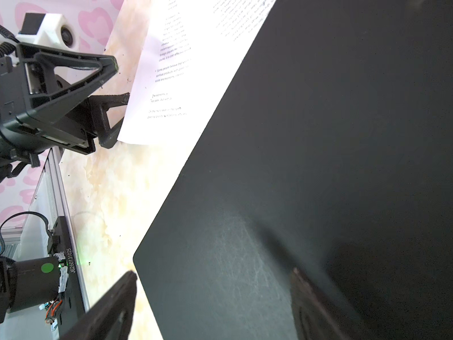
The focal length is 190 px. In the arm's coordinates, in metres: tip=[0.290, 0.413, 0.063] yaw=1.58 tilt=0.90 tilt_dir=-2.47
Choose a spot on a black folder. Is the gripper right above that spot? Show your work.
Black folder: at (324, 148)
Spot straight below the gripper: (253, 261)
Offset right in the picture ≈ 0.051 m
Offset up in the picture ≈ 0.067 m
Picture right, in the arm's axes = (cos(yaw), sin(yaw)) = (cos(1.58), sin(1.58)) = (-0.009, 1.000)
Picture up, in the arm's axes = (-sin(yaw), cos(yaw)) = (-1.000, -0.009)
Move = offset right * picture right + offset up * picture up = 0.051 * (-0.009, 1.000) + 0.067 * (-1.000, -0.009) = (-0.067, 0.050) m
New position = tip + move = (0.290, 0.413) + (-0.067, 0.050) = (0.223, 0.463) m
Distance to move = sqrt((-0.067)^2 + 0.050^2) = 0.084 m
Lined up (within 0.02 m)? 0.084 >= 0.02, so no
